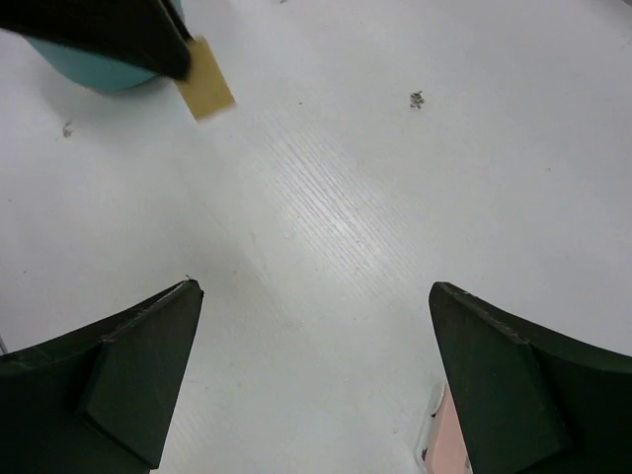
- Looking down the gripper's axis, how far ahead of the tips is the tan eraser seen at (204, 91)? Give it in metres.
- About 0.088 m.
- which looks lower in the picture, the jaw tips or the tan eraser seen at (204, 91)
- In the picture, the jaw tips appear lower than the tan eraser seen at (204, 91).
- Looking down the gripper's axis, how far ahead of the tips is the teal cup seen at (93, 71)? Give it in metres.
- About 0.267 m.
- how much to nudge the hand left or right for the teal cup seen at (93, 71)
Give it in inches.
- Roughly 8.1 in left for the teal cup seen at (93, 71).
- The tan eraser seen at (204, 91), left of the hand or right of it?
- Looks like left.
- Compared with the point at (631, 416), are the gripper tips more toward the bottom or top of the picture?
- The gripper tips are closer to the top edge than the point at (631, 416).
